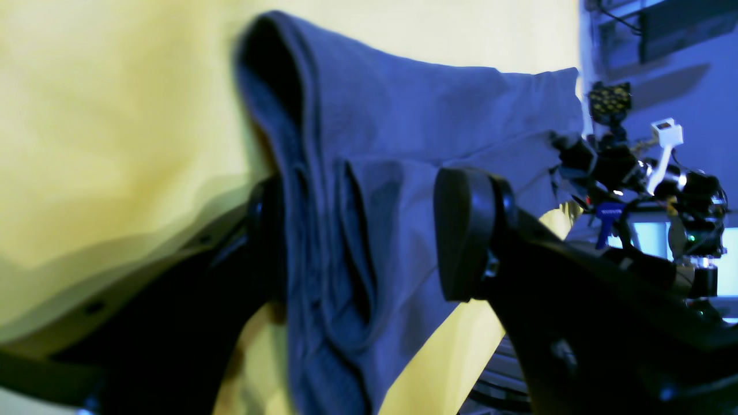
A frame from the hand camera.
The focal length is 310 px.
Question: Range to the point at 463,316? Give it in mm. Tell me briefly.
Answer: Estimated at 223 mm.

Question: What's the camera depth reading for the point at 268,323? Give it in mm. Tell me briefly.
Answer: 104 mm.

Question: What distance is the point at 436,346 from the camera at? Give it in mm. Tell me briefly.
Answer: Approximately 196 mm.

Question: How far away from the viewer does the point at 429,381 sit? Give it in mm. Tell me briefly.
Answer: 191 mm or so.

